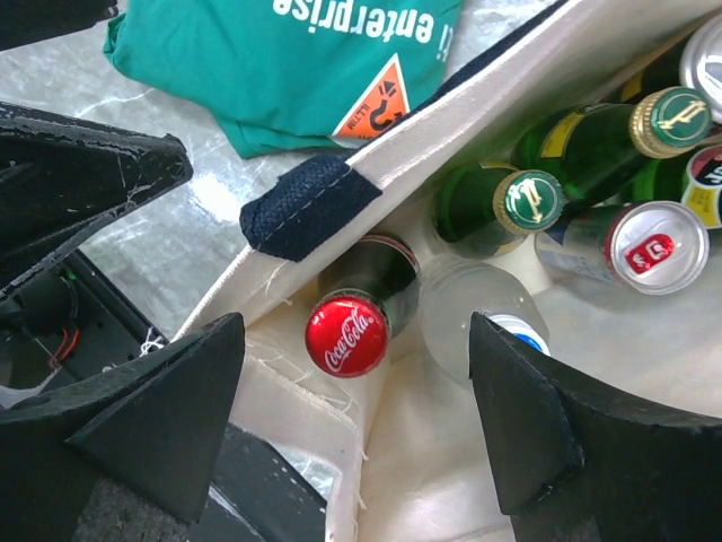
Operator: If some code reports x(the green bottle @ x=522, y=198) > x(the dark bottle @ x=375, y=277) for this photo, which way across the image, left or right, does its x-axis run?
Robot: right
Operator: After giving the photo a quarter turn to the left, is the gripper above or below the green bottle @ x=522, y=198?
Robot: below
